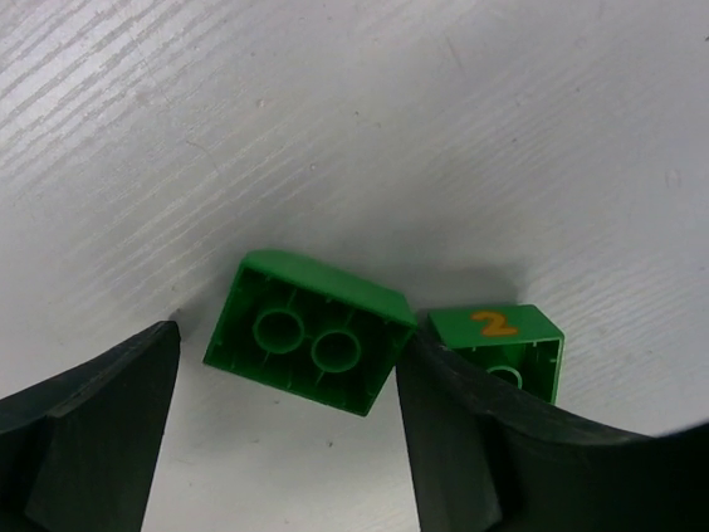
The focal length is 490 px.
[INFO] fingertip-to-small green lego @ [308, 328] lateral offset: right by 0.3 inches
[INFO] depth at the small green lego @ [308, 328]: 5.0 inches
